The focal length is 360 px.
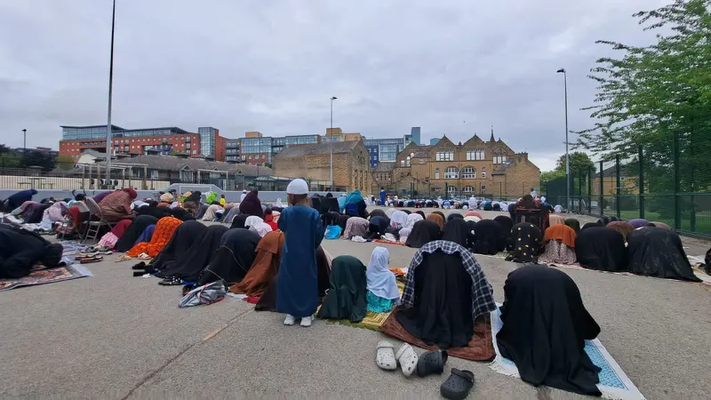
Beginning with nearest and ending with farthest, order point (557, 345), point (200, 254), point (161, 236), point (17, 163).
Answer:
point (557, 345) → point (200, 254) → point (161, 236) → point (17, 163)

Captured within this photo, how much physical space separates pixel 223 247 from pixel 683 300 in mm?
7306

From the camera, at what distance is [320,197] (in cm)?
1683

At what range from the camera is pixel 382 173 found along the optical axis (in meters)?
74.4

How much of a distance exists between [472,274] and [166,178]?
43.2 metres

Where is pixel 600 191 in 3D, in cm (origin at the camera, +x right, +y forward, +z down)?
(1261, 1862, -43)

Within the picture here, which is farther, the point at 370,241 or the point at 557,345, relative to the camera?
the point at 370,241

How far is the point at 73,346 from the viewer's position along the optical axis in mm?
3764

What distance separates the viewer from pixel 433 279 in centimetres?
412

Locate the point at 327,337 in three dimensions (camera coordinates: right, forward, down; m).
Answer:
(-0.32, 4.10, 1.56)

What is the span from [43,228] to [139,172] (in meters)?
25.0

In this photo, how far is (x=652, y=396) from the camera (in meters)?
2.96

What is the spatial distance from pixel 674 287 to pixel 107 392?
8211 millimetres

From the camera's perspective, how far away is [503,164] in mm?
61406

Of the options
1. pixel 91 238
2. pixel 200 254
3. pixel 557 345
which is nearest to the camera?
pixel 557 345

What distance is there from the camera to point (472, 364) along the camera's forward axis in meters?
3.51

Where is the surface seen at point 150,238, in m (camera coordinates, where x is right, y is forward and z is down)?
(-5.14, 9.06, 0.97)

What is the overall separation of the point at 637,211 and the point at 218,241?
15.5m

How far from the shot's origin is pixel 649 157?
13461 millimetres

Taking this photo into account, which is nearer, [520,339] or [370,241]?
[520,339]

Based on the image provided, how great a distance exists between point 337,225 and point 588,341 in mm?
10317

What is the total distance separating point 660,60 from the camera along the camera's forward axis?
12984 mm

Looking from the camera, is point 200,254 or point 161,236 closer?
point 200,254
